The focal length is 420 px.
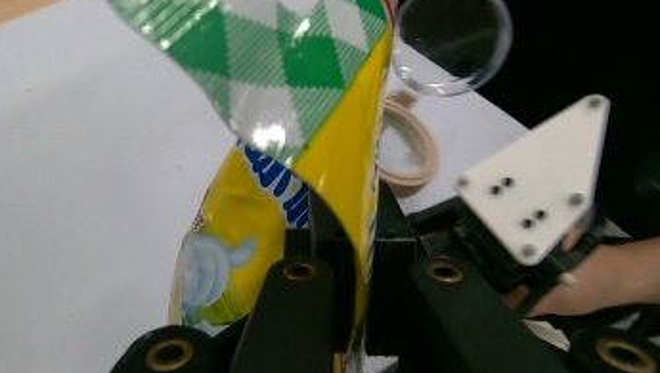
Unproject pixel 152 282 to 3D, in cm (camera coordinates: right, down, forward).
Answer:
(-11.9, 6.4, 26.6)

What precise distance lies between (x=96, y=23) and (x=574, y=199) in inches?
15.68

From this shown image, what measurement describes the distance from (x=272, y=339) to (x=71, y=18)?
412 millimetres

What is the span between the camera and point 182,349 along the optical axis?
5.7 cm

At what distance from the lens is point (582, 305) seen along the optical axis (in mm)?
302

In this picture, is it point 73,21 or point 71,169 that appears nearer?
point 71,169

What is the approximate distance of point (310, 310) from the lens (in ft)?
0.21

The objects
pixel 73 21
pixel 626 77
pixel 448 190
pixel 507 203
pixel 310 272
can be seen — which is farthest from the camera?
pixel 626 77

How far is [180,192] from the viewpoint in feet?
1.02

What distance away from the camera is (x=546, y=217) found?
8.43 inches

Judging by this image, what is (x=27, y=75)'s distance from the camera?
12.18 inches

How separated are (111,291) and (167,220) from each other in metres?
0.06

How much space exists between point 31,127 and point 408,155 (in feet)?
0.93

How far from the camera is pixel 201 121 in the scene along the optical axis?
0.35 metres

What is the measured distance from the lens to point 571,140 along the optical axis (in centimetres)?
21.5

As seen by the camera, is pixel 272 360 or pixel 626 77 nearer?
pixel 272 360

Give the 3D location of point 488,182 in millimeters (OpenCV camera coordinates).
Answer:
(83, -2, 223)
